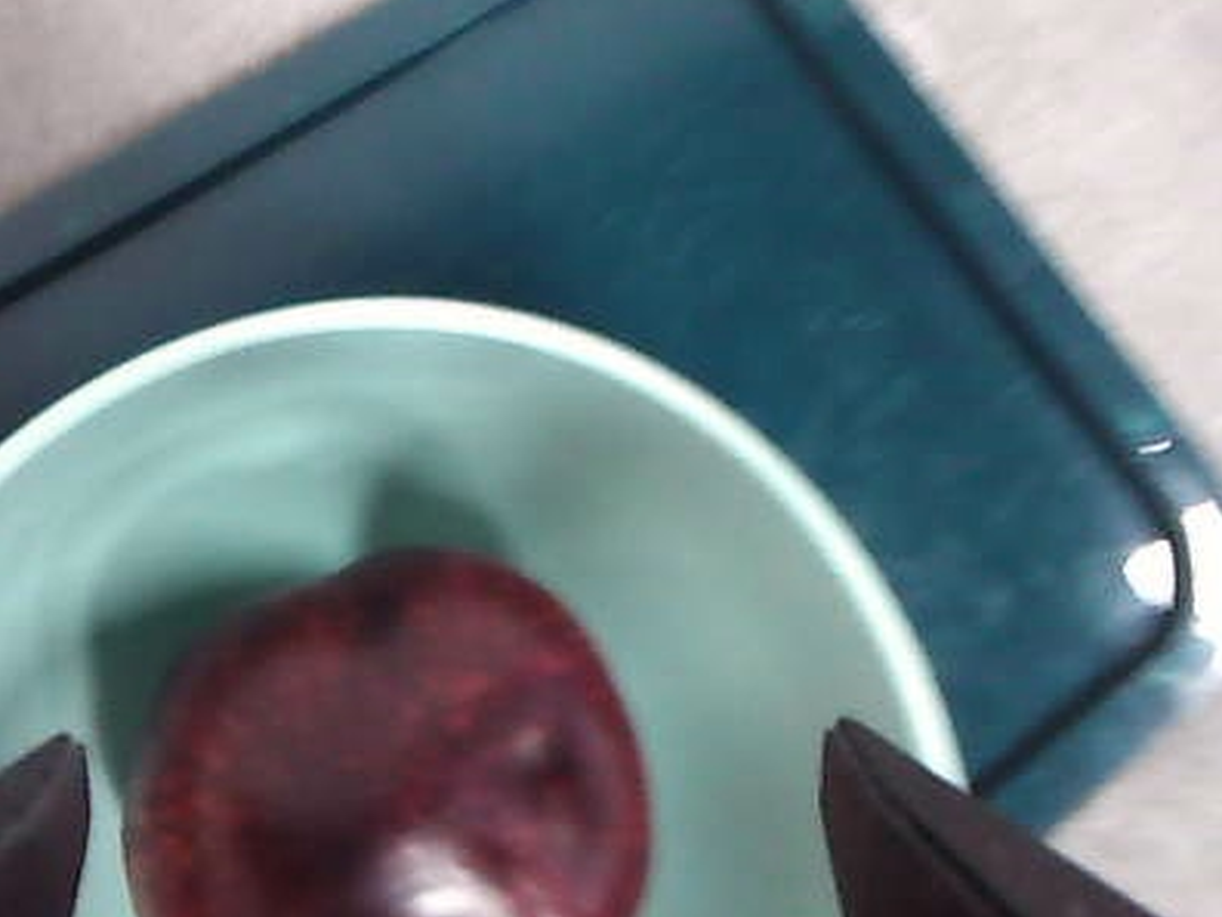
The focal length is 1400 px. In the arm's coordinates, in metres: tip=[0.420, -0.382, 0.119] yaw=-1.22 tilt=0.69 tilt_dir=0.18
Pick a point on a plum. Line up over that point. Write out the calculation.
Plum: pixel (387, 813)
Spot straight below the gripper: (435, 789)
Error right in the picture ≈ -0.004 m
Error up in the picture ≈ -0.003 m
Picture right, in the arm's axes = (cos(yaw), sin(yaw)) = (cos(-1.22), sin(-1.22)) = (0.344, -0.939)
Picture up, in the arm's axes = (-sin(yaw), cos(yaw)) = (0.939, 0.344)
Move = error right · picture right + error up · picture up = -0.004 · (0.344, -0.939) + (-0.003) · (0.939, 0.344) = (-0.004, 0.003) m
Goal = tip + move = (0.420, -0.382) + (-0.004, 0.003) = (0.416, -0.379) m
Length of the move = √((-0.004)² + 0.003²) = 0.005 m
Already lined up (within 0.02 m)? 0.005 < 0.02, so yes
